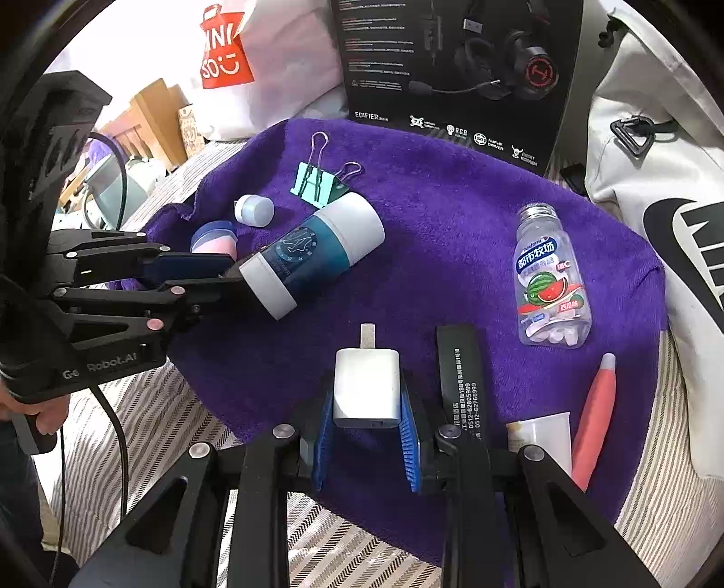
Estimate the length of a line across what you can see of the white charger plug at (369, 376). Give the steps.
Real size ~ 2.5 cm
Edge pixels: (334, 376), (399, 376)
Size in the image = 399 - 334 = 65 px
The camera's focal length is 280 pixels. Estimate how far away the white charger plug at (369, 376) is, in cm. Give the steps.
Distance from the camera = focal length * real size / size in the image = 280 * 2.5 / 65 = 10.8 cm
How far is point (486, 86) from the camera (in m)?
0.150
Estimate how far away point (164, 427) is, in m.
0.127
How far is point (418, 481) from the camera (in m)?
0.065
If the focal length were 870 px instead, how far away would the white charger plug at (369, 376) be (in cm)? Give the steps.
Distance from the camera = focal length * real size / size in the image = 870 * 2.5 / 65 = 33.5 cm
